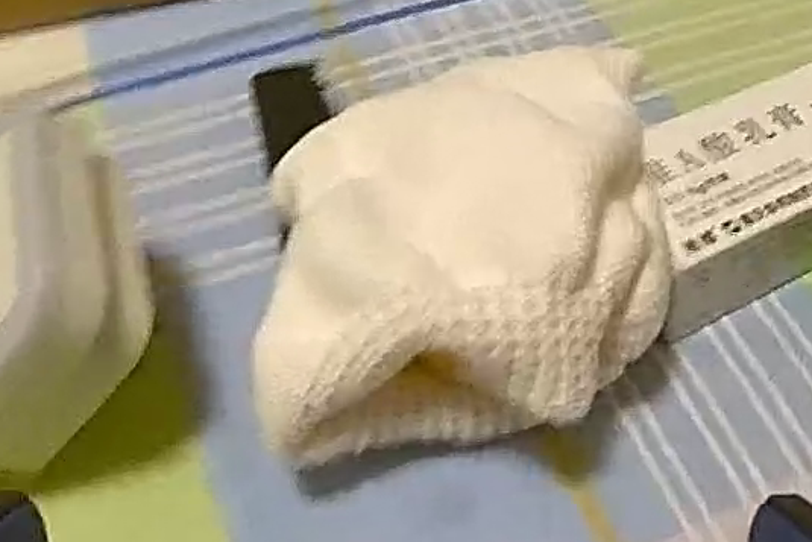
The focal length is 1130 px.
- Give your best guess for how wide the white cloth is. I need it in centimeters. Leave out the unit.
= 8
